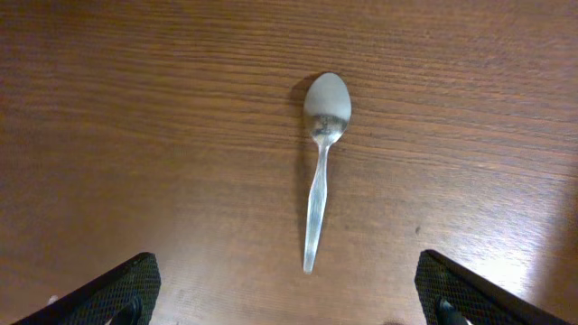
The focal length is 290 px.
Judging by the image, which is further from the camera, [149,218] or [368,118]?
[149,218]

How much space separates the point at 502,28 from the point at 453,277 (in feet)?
0.512

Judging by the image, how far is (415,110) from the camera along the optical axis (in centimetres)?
17.7

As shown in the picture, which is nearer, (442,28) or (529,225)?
(442,28)

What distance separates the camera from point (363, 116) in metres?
0.181

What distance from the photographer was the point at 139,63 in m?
0.186

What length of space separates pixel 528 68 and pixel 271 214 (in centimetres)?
17.9

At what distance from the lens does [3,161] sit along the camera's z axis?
0.706 feet

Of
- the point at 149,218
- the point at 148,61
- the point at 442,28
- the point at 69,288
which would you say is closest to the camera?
the point at 442,28

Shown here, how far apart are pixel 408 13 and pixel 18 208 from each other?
30.9cm

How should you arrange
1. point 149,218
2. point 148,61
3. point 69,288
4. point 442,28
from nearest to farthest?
point 442,28, point 148,61, point 149,218, point 69,288

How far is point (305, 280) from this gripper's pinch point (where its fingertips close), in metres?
0.134

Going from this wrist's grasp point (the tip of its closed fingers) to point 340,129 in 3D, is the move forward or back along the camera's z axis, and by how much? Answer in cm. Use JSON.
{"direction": "forward", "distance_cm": 7.7}

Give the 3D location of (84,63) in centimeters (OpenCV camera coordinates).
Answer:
(-13.5, -6.5, 19.0)

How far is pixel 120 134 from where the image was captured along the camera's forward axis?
0.201 m

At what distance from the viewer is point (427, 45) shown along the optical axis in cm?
16.7

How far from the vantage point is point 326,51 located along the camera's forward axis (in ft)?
0.570

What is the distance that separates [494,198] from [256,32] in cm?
18.3

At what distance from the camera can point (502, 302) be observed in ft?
0.200

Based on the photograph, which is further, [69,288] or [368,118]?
[69,288]

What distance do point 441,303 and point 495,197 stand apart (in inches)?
5.48

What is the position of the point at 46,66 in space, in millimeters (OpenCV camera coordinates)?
(-162, -64, 193)

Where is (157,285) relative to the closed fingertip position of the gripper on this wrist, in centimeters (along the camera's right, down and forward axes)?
(-4.3, 0.7, 0.1)

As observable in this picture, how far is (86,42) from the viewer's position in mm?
186

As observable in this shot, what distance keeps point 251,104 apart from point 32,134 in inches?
6.35

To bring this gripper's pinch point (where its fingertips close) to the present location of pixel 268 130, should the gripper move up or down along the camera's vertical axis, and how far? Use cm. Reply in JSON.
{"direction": "up", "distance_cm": 5.5}

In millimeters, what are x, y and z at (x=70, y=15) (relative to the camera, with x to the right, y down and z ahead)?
(-138, -93, 182)
